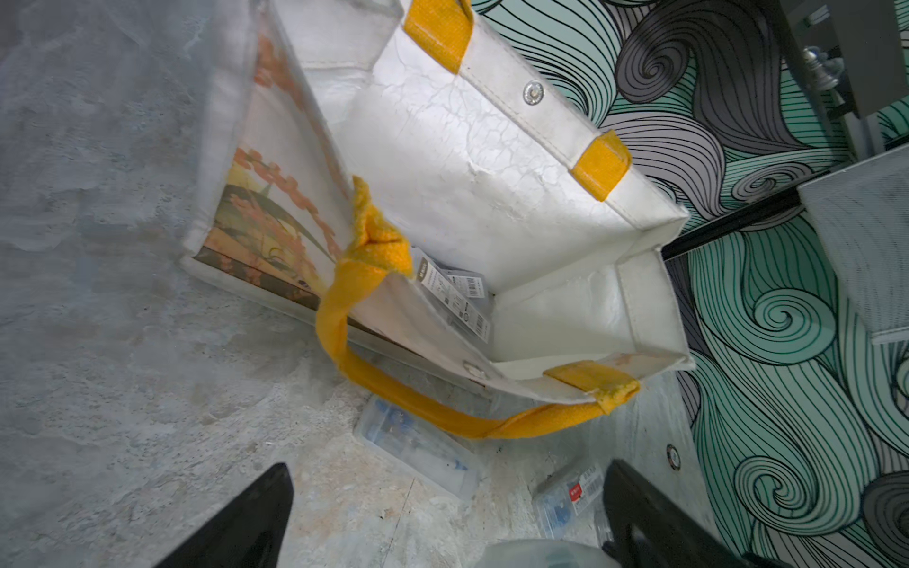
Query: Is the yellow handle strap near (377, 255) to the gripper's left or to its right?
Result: left
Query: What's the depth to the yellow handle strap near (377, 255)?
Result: approx. 105 mm
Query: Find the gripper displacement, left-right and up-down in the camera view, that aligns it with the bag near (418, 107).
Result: 20 mm to the left, 94 mm up
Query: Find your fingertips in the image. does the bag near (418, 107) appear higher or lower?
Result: higher
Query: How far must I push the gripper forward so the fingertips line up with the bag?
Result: approx. 180 mm
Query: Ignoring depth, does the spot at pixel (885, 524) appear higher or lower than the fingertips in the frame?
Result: lower
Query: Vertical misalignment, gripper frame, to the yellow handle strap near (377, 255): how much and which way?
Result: 50 mm up
